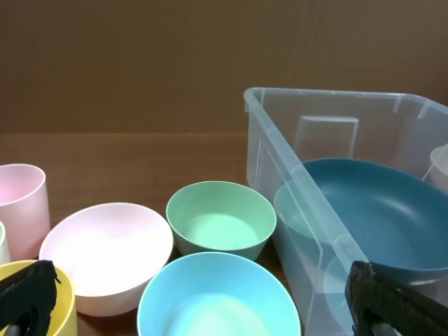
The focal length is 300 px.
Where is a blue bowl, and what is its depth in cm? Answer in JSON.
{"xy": [214, 295], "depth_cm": 27.8}
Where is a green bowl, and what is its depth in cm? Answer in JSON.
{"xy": [222, 218], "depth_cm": 38.3}
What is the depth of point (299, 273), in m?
0.276
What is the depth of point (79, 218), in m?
0.312
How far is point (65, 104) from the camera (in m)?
0.562
